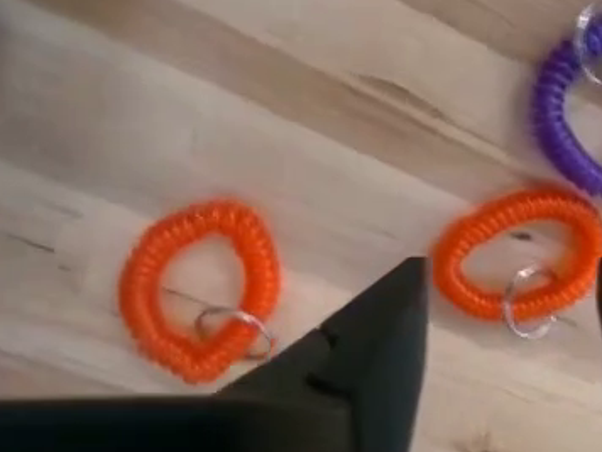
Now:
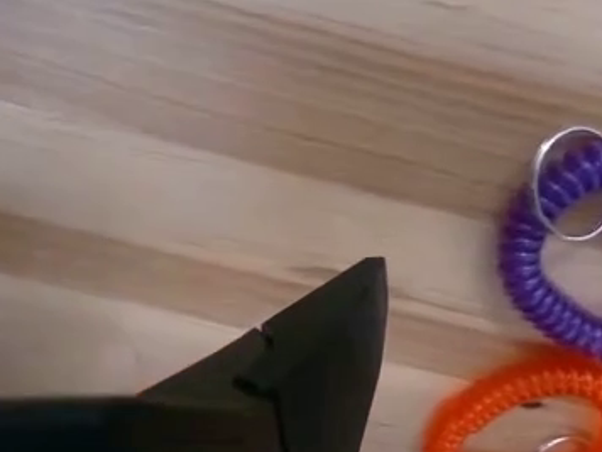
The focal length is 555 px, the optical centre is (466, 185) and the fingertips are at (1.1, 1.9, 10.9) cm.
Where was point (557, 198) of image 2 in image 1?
[594, 49]
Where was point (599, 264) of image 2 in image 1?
[599, 119]
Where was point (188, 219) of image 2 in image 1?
[283, 12]
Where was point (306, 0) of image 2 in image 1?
out of view
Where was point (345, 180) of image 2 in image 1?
[424, 7]
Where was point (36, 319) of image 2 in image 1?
[111, 81]
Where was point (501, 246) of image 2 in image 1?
[536, 87]
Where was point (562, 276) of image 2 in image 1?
[574, 123]
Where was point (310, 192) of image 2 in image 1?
[394, 11]
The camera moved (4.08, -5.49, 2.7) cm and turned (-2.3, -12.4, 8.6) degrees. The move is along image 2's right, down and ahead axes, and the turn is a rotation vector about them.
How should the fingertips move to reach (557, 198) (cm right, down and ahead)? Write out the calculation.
In image 1: (594, 49)
Lens distortion: small
Corrected for the turn = (594, 49) rotated by (2.3, 12.4, -8.6) degrees = (705, -15)
Disparity in y = -15 - 198 = -213 px
Pixels from centre = -15 - 185 = -200 px
Depth = (focal length · move down - pixels from centre · move ahead) / disparity = (555 · (-5.49) - (-200) · 2.7) / (-213) = (-3046.95 - (-540)) / (-213) = -2506.95 / (-213) = 11.8 cm
Right of the camera = (x - centre x) · depth / focal length = (557 - 466) · 11.8 / 555 = 1.9 cm
Down from the camera = (y - centre y) · depth / focal length = (198 - 185) · 11.8 / 555 = 0.3 cm
Offset = (right, down, depth) - fingertips = (1.9, 0.3, 11.8) - (1.1, 1.9, 10.9) = (0.8, -1.6, 0.9) cm
Between the fingers? maybe
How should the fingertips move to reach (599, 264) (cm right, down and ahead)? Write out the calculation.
In image 1: (599, 119)
Lens distortion: small
Corrected for the turn = (599, 119) rotated by (2.3, 12.4, -8.6) degrees = (722, 60)
Disparity in y = 60 - 264 = -204 px
Pixels from centre = 60 - 185 = -125 px
Depth = (focal length · move down - pixels from centre · move ahead) / disparity = (555 · (-5.49) - (-125) · 2.7) / (-204) = (-3046.95 - (-337.5)) / (-204) = -2709.45 / (-204) = 13.3 cm
Right of the camera = (x - centre x) · depth / focal length = (599 - 466) · 13.3 / 555 = 3.2 cm
Down from the camera = (y - centre y) · depth / focal length = (264 - 185) · 13.3 / 555 = 1.9 cm
Offset = (right, down, depth) - fingertips = (3.2, 1.9, 13.3) - (1.1, 1.9, 10.9) = (2.1, 0.0, 2.4) cm
Between the fingers? no
